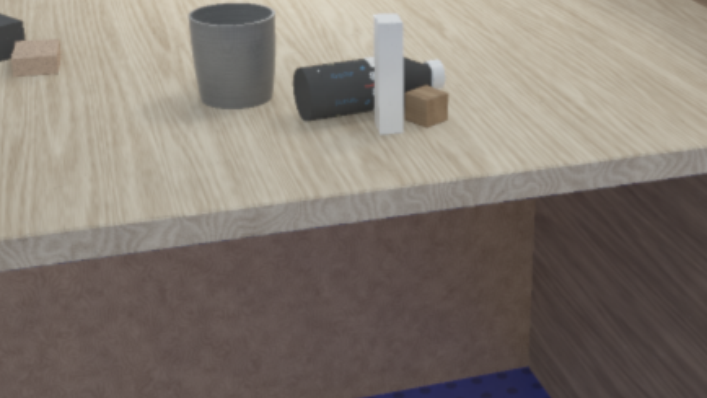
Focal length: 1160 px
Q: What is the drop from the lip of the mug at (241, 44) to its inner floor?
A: 8.1 cm
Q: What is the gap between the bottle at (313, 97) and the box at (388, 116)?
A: 1.1 cm
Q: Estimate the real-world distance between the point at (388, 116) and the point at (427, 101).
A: 4.1 cm
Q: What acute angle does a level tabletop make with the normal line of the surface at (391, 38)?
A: 0°
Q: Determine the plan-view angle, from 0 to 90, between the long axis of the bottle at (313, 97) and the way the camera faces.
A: 68°
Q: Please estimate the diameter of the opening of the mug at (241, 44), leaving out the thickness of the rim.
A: 8.0 cm
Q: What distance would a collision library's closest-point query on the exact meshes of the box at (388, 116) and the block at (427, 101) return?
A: 0.7 cm
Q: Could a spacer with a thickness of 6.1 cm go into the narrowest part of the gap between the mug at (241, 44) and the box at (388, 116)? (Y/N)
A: Y
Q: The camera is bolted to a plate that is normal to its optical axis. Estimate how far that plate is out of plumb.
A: 25°
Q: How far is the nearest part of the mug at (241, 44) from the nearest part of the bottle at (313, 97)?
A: 3.5 cm
